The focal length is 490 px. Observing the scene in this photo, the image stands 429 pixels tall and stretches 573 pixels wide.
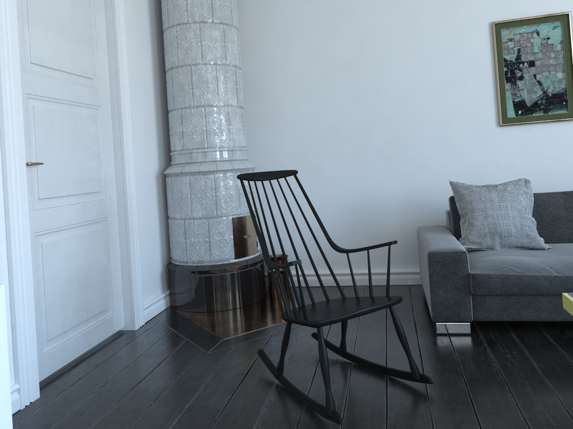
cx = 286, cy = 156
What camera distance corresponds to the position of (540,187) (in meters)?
3.77

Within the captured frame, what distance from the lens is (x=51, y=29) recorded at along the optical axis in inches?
109

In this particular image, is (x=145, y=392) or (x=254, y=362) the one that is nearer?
(x=145, y=392)

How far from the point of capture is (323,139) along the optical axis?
4104mm

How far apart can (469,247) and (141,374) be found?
2.12 m

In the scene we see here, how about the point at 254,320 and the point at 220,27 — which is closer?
the point at 254,320

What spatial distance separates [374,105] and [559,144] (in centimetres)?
143

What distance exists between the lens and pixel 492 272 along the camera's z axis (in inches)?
108

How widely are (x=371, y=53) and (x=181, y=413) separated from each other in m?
2.95

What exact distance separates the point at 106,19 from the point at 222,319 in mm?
2187

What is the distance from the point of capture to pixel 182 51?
12.1ft

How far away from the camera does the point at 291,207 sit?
13.6 feet

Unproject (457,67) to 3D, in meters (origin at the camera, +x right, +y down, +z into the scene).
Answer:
(1.35, -0.70, 3.89)

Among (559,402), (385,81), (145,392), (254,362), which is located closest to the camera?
(559,402)

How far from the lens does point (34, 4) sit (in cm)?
264

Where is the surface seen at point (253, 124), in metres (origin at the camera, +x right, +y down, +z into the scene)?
(-0.28, -0.27, 4.22)

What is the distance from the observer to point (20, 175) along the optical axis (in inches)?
92.3

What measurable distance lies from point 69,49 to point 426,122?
2.64 meters

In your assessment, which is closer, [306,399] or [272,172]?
[306,399]

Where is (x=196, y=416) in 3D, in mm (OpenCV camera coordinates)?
(-378, 1101, 2075)

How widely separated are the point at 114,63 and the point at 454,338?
2719mm

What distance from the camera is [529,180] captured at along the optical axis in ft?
11.0

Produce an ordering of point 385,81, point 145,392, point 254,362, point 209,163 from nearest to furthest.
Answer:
1. point 145,392
2. point 254,362
3. point 209,163
4. point 385,81
